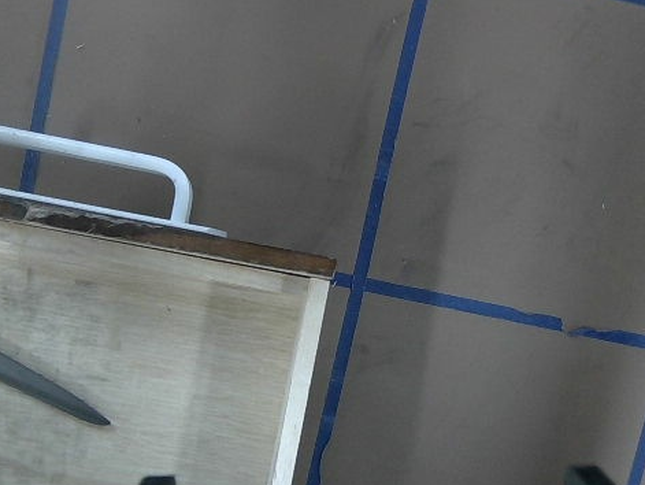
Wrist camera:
### Please tell me whether the spot at pixel [225, 451] or the spot at pixel [541, 454] is farther from the camera.
spot at pixel [541, 454]

### Is the spot at pixel [67, 481] at less than 80 centimeters from the camera? Answer yes or no.
yes

### How long would a straight line from the spot at pixel [225, 451] to the spot at pixel [170, 70] be? Report lengths in centimetres. Just the number.
25.9

### At what distance from the camera does the spot at pixel [563, 95] appear? Report lengths in centimetres. Just the number.
45.3

